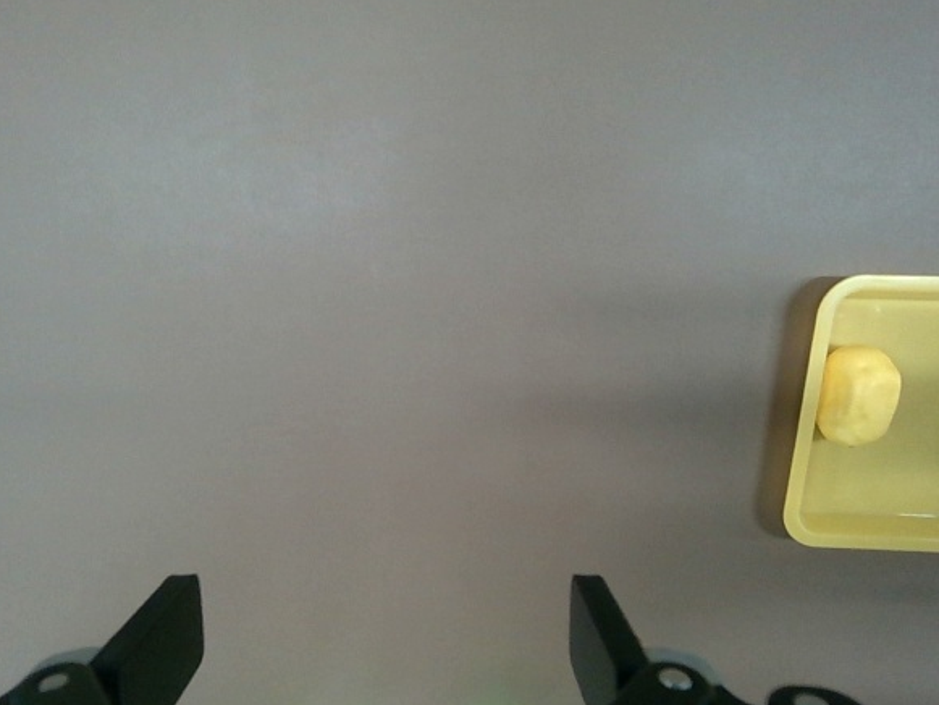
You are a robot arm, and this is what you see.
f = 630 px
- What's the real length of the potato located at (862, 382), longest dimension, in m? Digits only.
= 0.089
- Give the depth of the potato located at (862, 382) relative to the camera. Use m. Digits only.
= 0.542
